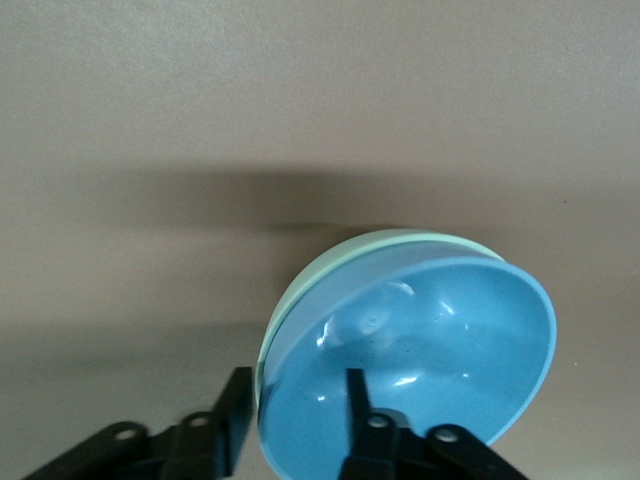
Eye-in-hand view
distance from point (360, 337) to the green bowl at pixel (330, 268) is roughly 59 mm
The segment joining point (95, 26) and point (417, 266) has a length of 161 mm.
Judging by eye, point (95, 26) is 154 mm from the camera.
The picture puts the green bowl at pixel (330, 268) at a depth of 175 mm.
